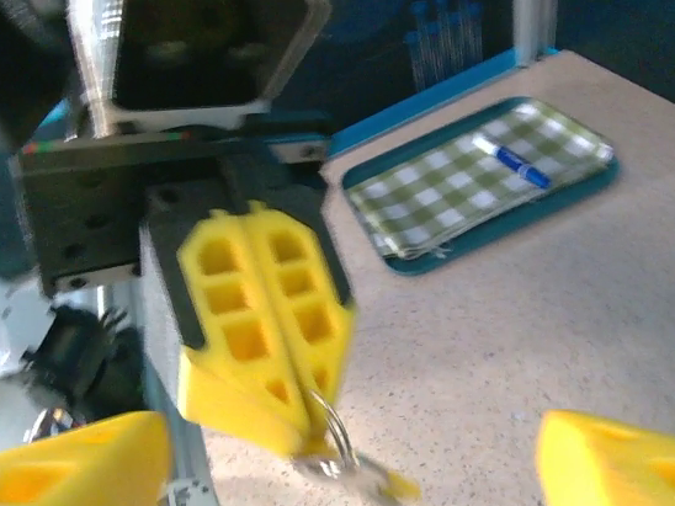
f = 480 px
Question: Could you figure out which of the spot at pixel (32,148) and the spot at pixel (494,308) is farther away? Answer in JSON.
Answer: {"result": "spot at pixel (494,308)"}

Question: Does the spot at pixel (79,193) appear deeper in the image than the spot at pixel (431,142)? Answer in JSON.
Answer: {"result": false}

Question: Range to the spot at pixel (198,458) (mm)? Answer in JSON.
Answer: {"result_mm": 482}

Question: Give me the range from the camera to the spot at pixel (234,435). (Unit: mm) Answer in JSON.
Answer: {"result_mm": 125}

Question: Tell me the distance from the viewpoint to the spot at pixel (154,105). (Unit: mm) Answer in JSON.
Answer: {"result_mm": 122}

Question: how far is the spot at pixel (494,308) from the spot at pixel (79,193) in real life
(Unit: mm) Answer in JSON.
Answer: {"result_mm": 444}

